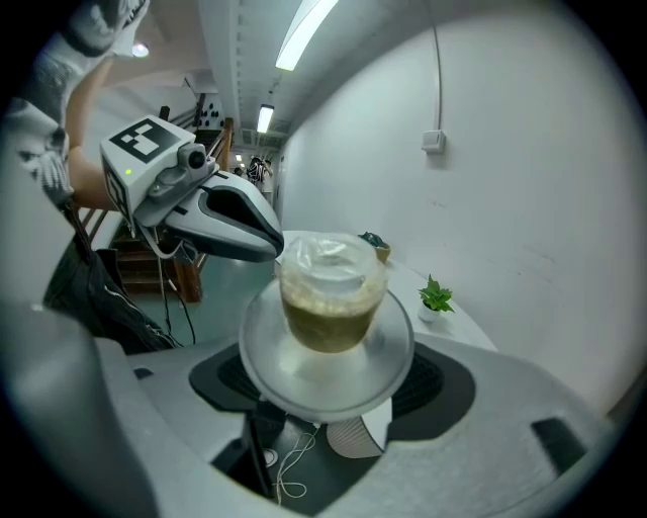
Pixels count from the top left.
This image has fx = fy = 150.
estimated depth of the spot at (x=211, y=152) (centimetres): 158.8
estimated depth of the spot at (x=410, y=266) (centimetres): 68.2
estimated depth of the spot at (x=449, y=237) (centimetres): 51.3
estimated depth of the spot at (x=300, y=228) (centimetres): 208.9
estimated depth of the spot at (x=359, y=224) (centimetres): 101.5
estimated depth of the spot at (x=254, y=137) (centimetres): 318.1
